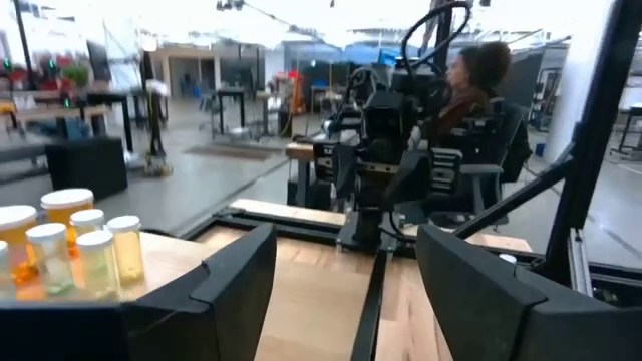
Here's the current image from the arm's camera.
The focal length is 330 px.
[request] In the photo, does the white cap @ x=72, y=197 appear to the left of the hand?
[reply] yep
[request] Does the TCP fall short of the pale yellow bottle @ x=123, y=225 after 0.4 metres along its heading?
[reply] nope
[request] State whether the small pale bottle @ x=47, y=235 appears left or right of the gripper.
[reply] left
[request] How much left-right adjustment before the fingers are lined up with the pale yellow bottle @ x=123, y=225?
[reply] left 0.196 metres
[request] 0.49 metres forward along the gripper axis — would that still leave it short of the white cap @ x=72, y=197?
[reply] nope
[request] How far should I advance the hand so its fingertips are level with the small pale bottle @ x=47, y=235?
[reply] 0.146 metres
